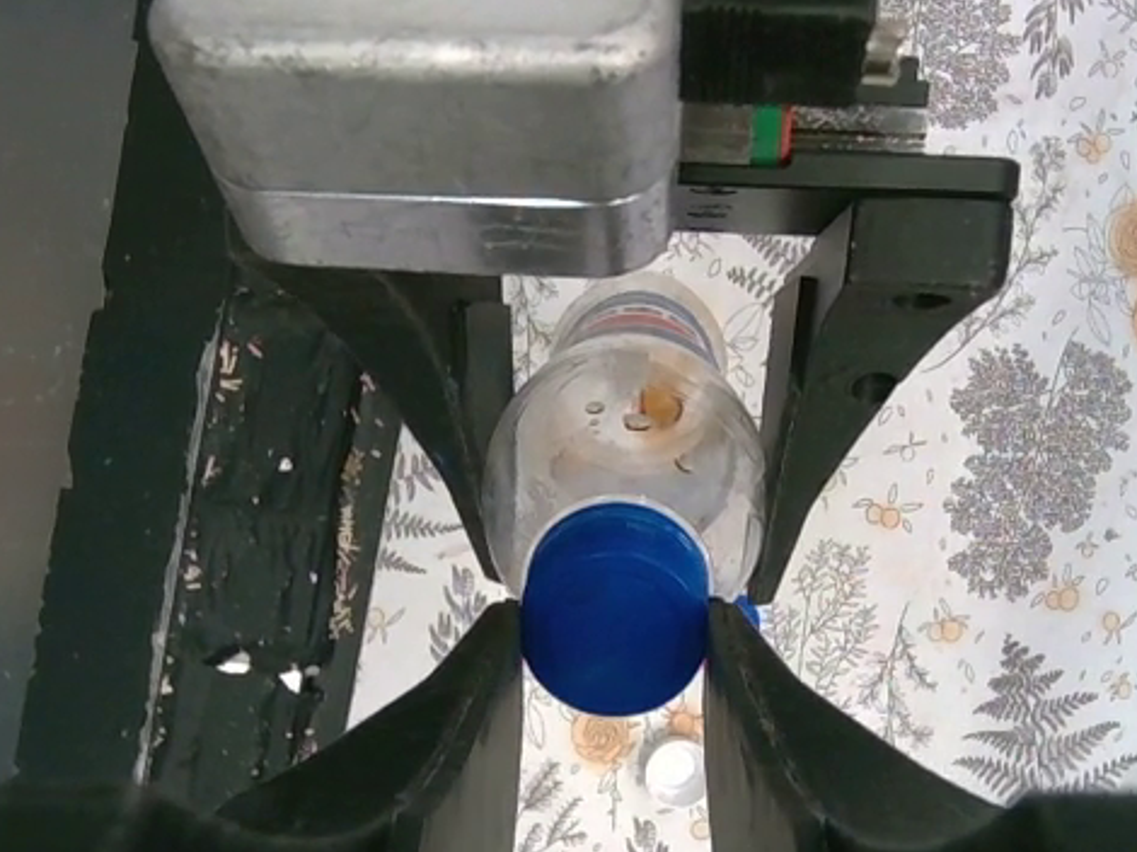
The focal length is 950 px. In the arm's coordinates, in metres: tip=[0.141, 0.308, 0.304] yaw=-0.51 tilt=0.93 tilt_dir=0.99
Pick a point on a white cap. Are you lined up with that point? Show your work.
White cap: pixel (671, 773)
Going straight down, the gripper lands at: (618, 621)
Error right in the image ≈ 0.045 m
Error up in the image ≈ -0.092 m
Image right, in the arm's axes = (cos(yaw), sin(yaw)) = (cos(-0.51), sin(-0.51)) = (0.873, -0.488)
Image up, in the arm's axes = (-sin(yaw), cos(yaw)) = (0.488, 0.873)
Move = error right · image right + error up · image up = 0.045 · (0.873, -0.488) + (-0.092) · (0.488, 0.873) = (-0.006, -0.102) m
Target = tip + move = (0.141, 0.308) + (-0.006, -0.102) = (0.135, 0.206) m
Distance to move = √((-0.006)² + (-0.102)²) = 0.102 m
Lined up (within 0.02 m)? 0.102 ≥ 0.02, so no
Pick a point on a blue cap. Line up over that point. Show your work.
Blue cap: pixel (613, 608)
Going straight down, the gripper lands at: (618, 621)
Error right in the image ≈ -0.001 m
Error up in the image ≈ 0.002 m
Image right, in the arm's axes = (cos(yaw), sin(yaw)) = (cos(-0.51), sin(-0.51)) = (0.873, -0.488)
Image up, in the arm's axes = (-sin(yaw), cos(yaw)) = (0.488, 0.873)
Move = error right · image right + error up · image up = -0.001 · (0.873, -0.488) + 0.002 · (0.488, 0.873) = (0.000, 0.002) m
Target = tip + move = (0.141, 0.308) + (0.000, 0.002) = (0.141, 0.310) m
Distance to move = √(0.000² + 0.002²) = 0.002 m
Lined up already (within 0.02 m)? 0.002 < 0.02, so yes
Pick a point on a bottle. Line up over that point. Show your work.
Bottle: pixel (622, 458)
Going straight down, the gripper lands at: (618, 621)
Error right in the image ≈ 0.003 m
Error up in the image ≈ 0.028 m
Image right, in the arm's axes = (cos(yaw), sin(yaw)) = (cos(-0.51), sin(-0.51)) = (0.873, -0.488)
Image up, in the arm's axes = (-sin(yaw), cos(yaw)) = (0.488, 0.873)
Move = error right · image right + error up · image up = 0.003 · (0.873, -0.488) + 0.028 · (0.488, 0.873) = (0.016, 0.023) m
Target = tip + move = (0.141, 0.308) + (0.016, 0.023) = (0.157, 0.331) m
Distance to move = √(0.016² + 0.023²) = 0.028 m
Lined up already (within 0.02 m)? 0.028 ≥ 0.02, so no
